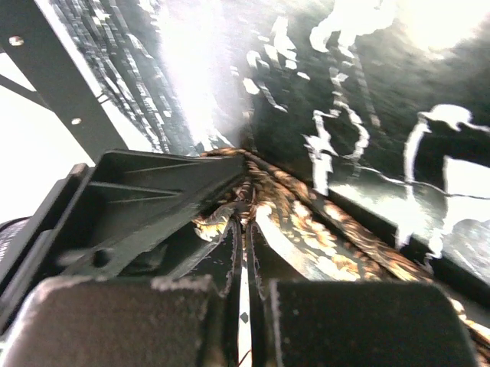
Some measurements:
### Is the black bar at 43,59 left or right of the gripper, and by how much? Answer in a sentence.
The left-right offset of the black bar at 43,59 with respect to the end effector is 20.5 cm to the left.

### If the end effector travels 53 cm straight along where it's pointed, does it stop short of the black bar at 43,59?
No.

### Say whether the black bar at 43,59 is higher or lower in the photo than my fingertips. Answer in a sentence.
The black bar at 43,59 is higher in the photo.

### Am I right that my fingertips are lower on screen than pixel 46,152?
Yes.

